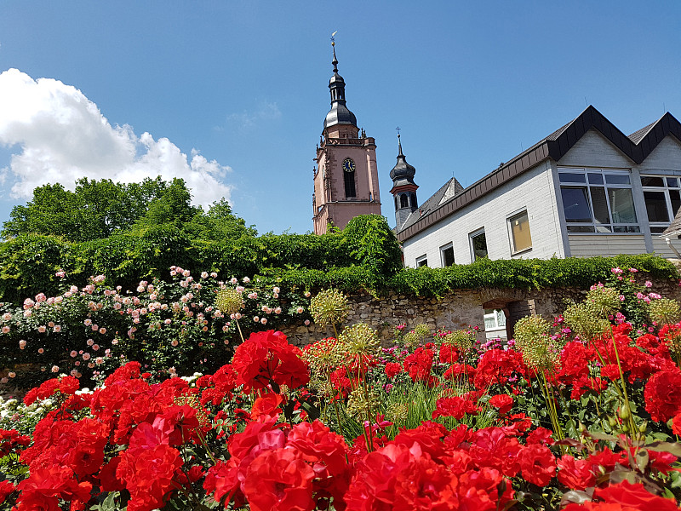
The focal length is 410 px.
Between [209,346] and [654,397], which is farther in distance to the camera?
[209,346]

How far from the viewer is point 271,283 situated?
9.24m

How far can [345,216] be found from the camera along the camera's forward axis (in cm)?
4112

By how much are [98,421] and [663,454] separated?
2330mm

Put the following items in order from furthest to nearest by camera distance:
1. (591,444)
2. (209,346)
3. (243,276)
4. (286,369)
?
(243,276) > (209,346) > (286,369) > (591,444)

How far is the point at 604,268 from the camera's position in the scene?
12.0 meters

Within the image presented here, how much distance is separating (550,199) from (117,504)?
538 inches

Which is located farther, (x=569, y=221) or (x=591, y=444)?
(x=569, y=221)

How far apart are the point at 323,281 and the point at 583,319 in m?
7.38

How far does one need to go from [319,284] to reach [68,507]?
7715 mm

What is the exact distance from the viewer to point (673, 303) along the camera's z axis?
11.3 ft

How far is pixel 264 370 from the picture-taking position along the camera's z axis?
6.68 feet

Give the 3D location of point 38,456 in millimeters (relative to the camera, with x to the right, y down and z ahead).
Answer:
(-1394, 930, 1912)

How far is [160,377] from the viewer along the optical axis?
7.27 metres

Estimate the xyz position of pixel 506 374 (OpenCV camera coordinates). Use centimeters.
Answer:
(129, 92, 322)

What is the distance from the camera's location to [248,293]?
28.7 feet

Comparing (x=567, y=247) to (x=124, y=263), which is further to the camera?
(x=567, y=247)

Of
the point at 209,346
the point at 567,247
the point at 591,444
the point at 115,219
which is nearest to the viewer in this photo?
the point at 591,444

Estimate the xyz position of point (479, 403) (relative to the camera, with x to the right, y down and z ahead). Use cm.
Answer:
(108, 115, 321)

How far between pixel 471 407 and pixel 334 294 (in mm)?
1107

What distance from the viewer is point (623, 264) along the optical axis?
476 inches

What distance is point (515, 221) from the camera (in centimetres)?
1455

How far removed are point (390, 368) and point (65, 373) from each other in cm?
635
